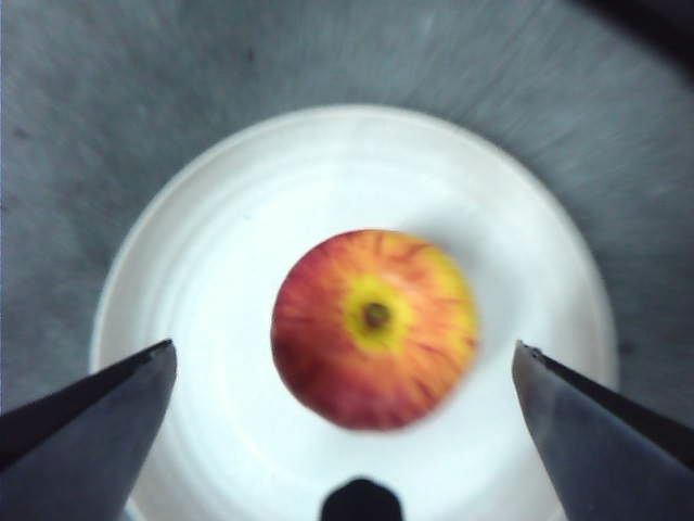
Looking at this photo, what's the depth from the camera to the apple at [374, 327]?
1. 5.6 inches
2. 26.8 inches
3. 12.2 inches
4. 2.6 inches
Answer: 1
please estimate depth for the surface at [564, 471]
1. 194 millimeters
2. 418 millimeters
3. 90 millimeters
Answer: 3
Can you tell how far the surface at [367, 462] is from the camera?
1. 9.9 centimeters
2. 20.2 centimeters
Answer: 2
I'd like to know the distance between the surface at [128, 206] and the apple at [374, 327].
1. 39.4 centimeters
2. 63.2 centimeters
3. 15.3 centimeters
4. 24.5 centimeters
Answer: 3
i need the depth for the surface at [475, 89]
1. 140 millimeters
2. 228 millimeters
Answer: 2
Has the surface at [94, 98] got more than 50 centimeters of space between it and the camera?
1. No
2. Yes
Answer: 1
